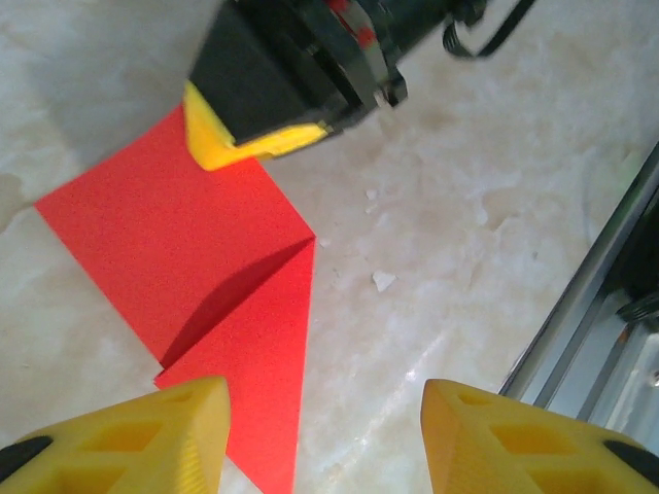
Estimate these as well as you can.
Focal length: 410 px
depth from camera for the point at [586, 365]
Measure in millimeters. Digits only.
273
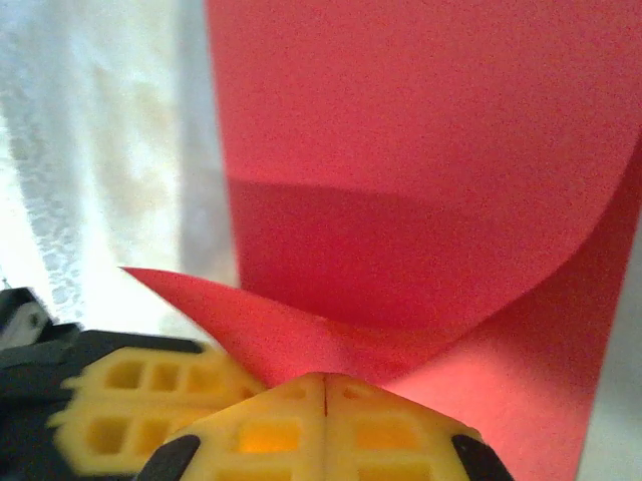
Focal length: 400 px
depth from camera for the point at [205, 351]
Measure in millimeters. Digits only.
133
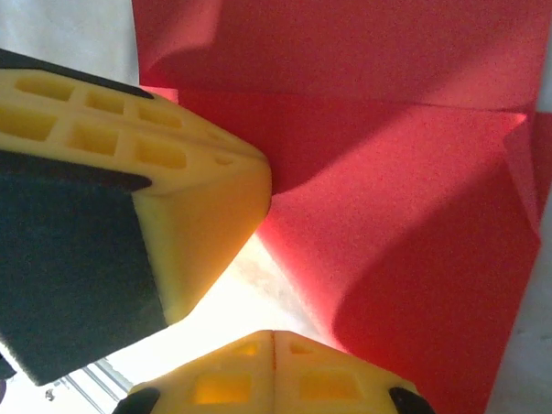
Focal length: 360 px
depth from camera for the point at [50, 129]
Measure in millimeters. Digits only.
67
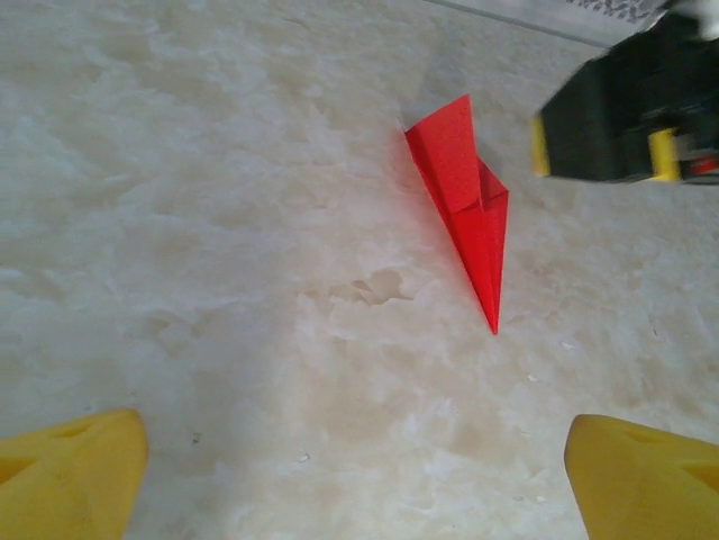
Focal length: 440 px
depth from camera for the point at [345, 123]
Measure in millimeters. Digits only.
395
